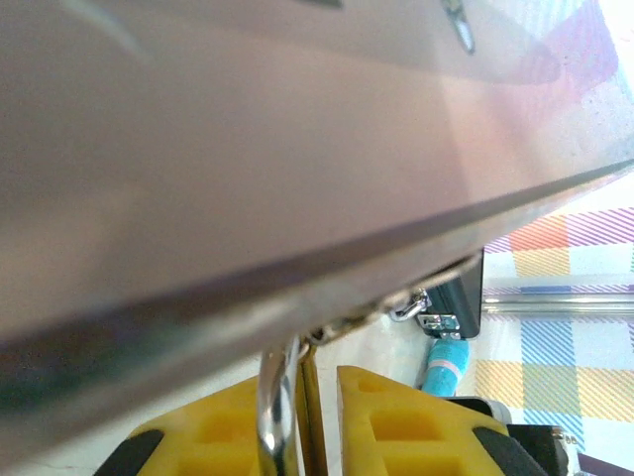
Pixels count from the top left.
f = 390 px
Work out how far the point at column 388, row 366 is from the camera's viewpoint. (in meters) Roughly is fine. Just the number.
0.38

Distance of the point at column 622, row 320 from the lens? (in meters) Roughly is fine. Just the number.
0.72

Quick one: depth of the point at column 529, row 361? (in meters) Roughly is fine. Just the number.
0.75

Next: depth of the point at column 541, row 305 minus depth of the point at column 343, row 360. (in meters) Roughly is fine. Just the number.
0.48

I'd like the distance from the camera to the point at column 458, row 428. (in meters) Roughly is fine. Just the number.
0.06

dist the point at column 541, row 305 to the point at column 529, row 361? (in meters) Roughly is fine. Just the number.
0.11

